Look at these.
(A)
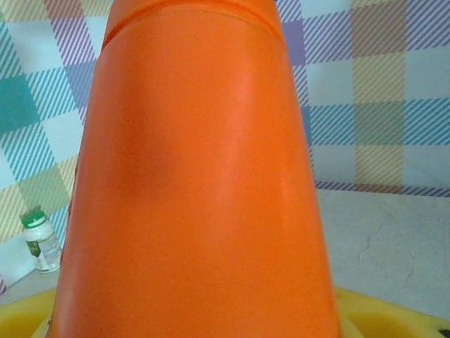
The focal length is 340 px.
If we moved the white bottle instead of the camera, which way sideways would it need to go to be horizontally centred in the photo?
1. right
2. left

1

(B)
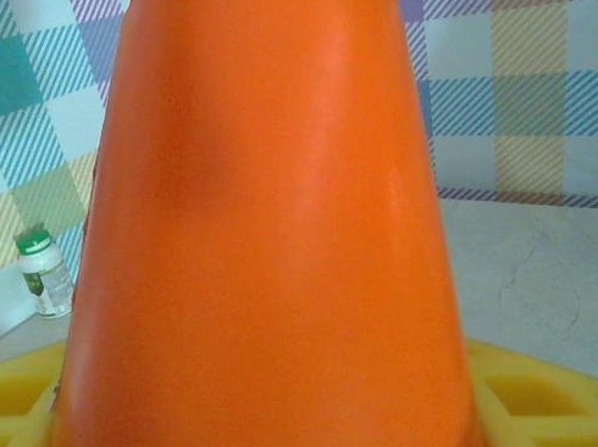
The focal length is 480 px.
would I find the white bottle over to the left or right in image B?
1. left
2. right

1

